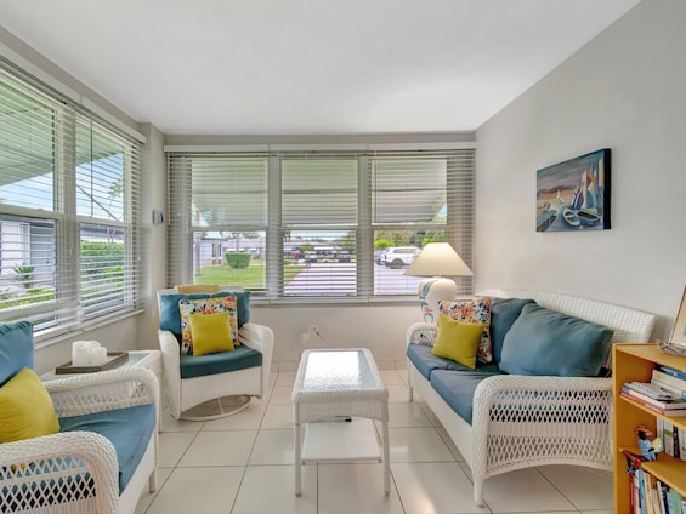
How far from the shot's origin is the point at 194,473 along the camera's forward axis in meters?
1.93

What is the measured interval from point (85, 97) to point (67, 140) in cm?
41

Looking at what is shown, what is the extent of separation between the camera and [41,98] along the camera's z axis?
2097 millimetres

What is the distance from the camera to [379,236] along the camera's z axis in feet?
12.2

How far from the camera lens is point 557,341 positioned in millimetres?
1954

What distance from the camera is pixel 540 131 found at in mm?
2591

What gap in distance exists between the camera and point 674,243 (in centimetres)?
167

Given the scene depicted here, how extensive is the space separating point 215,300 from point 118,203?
3.89 feet

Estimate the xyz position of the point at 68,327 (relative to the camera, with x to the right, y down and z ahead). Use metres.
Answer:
(-1.83, 0.47, 2.30)

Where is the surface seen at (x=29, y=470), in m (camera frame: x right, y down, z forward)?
(-1.05, 0.72, 1.16)

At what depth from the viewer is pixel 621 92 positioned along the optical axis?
193 cm

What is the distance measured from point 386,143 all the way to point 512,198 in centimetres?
134

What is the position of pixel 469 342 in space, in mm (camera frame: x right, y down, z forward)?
(841, 574, 2434)

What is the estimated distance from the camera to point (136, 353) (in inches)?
90.6

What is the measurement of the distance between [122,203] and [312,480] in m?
2.66

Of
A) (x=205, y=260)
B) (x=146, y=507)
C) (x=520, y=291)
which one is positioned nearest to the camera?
(x=146, y=507)

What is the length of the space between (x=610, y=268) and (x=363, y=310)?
2109 millimetres

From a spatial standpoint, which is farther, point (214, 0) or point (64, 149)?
point (64, 149)

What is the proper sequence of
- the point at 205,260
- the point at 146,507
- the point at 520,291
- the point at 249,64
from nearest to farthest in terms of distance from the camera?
1. the point at 146,507
2. the point at 249,64
3. the point at 520,291
4. the point at 205,260

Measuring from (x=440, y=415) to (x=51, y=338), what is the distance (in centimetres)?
245

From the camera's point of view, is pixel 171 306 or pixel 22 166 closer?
pixel 22 166

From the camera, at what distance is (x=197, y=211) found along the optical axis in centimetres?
362
